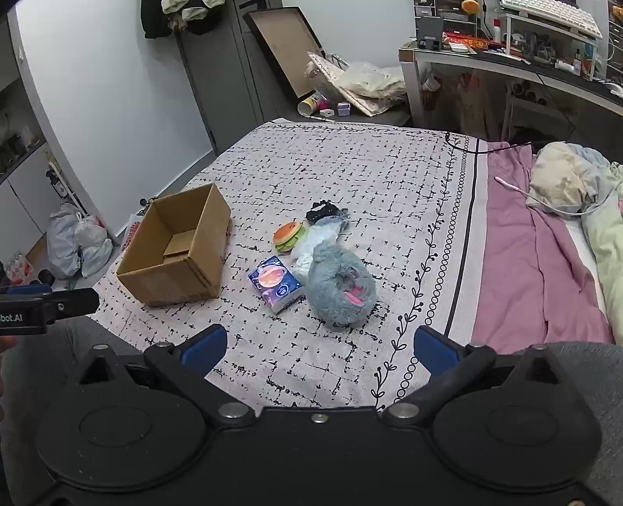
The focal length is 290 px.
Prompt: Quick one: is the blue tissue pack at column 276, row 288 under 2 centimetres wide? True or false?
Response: false

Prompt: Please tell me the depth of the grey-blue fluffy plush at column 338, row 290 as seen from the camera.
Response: 34.1 centimetres

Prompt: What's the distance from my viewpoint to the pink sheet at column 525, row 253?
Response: 38.3 centimetres

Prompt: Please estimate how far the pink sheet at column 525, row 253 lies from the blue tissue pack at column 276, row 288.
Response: 39.4 centimetres

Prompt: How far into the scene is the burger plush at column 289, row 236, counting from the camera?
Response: 45.4 centimetres

